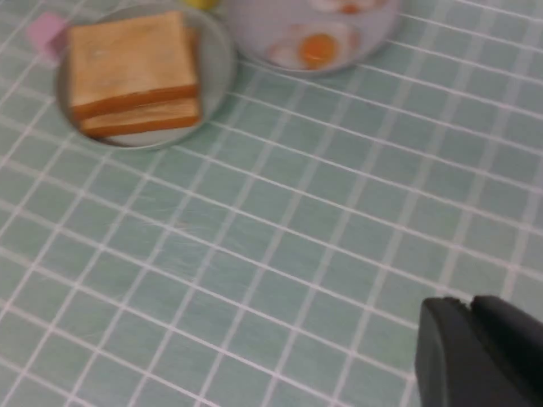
Which is at a greater distance from the camera, point [27, 385] or point [464, 313]?
point [27, 385]

Is point [73, 358] less than 30 cm away from where the picture was taken? (yes/no)
No

Has point [169, 191] got more than 80 cm of space between it and the camera? (yes/no)
No

If I'm looking through this camera, how far away is point [205, 323] in cm? Digits only.
42.9

At what distance from the camera does point [128, 251] appear in cm? Digits only.
46.3

Point [495, 183] — depth in cm? Digits only.
47.0

